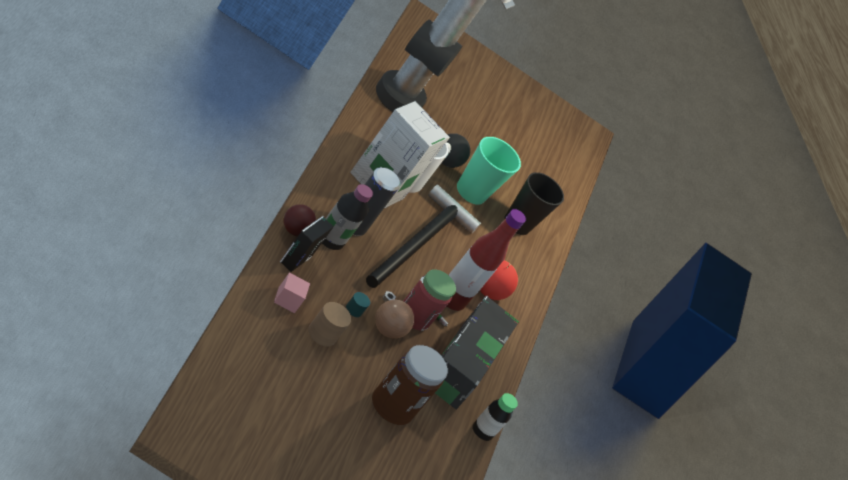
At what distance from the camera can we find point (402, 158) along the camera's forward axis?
332.3 cm

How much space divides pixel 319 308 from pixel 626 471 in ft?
5.276

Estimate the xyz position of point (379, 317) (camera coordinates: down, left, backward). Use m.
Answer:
(0.132, 0.076, -3.127)

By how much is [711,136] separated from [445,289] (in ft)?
9.110

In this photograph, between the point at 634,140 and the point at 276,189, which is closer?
the point at 276,189

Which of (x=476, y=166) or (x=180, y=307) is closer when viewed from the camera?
(x=476, y=166)

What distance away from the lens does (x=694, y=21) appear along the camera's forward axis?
6.204 meters

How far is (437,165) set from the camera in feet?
11.239

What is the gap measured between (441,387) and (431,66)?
710 mm

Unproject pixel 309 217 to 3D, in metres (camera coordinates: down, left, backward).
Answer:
(-0.039, 0.198, -3.178)

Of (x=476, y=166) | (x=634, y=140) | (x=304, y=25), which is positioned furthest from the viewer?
(x=634, y=140)

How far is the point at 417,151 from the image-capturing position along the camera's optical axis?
3.299m

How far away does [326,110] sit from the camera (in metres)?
4.846

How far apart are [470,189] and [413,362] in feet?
2.082

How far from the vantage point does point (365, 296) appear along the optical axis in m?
3.155

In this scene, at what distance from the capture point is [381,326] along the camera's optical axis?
3127 mm

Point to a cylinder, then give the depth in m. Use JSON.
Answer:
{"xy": [358, 304], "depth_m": 3.132}

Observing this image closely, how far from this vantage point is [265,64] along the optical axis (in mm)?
4842
